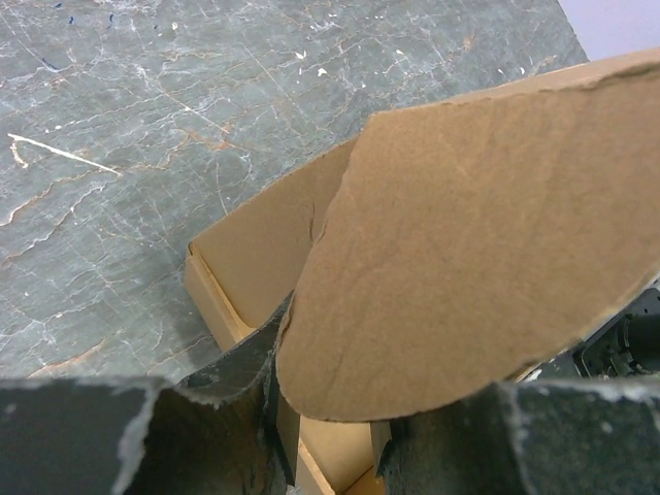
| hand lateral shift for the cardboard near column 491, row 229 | right: 1.0in |
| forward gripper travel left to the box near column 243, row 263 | 1.7in |
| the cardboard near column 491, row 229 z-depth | 2.5in |
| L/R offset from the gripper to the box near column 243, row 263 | left: 1.7in |
